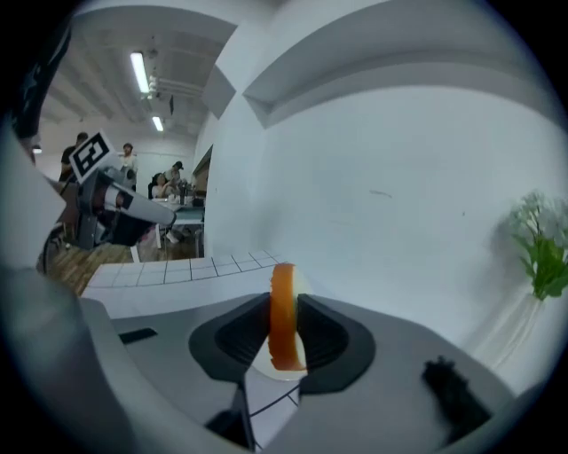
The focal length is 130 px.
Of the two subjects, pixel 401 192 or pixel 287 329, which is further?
pixel 401 192

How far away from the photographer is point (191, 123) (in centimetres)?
309.7

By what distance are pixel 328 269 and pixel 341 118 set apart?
17.30 inches

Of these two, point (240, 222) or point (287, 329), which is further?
point (240, 222)

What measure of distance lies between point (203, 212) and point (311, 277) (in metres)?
1.061

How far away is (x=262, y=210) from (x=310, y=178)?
0.297 m

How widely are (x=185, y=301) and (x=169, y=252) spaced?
2735 mm

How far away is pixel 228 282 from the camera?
319mm

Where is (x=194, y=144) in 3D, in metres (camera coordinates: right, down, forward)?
(-3.223, -2.913, 3.862)

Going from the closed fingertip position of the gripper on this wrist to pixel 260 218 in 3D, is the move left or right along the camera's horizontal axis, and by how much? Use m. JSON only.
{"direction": "left", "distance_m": 0.109}

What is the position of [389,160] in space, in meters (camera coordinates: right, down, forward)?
(0.232, -0.144, 0.236)

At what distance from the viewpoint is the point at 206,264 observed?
366mm

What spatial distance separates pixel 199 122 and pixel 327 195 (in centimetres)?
495.0

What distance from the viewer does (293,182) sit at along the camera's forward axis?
468mm

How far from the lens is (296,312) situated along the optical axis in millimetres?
99

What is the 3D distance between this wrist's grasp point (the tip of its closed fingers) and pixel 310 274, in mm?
332

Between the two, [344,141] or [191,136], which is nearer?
[344,141]

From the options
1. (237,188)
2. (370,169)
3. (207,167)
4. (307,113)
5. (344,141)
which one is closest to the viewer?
(370,169)

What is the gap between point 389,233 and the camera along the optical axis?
0.807 ft

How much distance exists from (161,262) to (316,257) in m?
0.464

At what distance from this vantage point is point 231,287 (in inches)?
11.90

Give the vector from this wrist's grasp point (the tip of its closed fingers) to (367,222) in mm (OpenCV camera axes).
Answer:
(200, -62, 176)

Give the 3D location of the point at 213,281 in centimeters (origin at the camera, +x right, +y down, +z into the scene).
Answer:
(-18.3, 14.3, 30.7)

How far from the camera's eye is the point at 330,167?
35.2cm

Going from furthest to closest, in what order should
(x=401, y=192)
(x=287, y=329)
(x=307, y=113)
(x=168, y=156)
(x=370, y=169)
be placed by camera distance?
(x=168, y=156), (x=307, y=113), (x=370, y=169), (x=401, y=192), (x=287, y=329)

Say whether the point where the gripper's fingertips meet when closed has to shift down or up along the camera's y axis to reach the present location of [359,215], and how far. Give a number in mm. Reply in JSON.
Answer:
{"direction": "up", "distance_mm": 79}

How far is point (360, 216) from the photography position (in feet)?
0.968
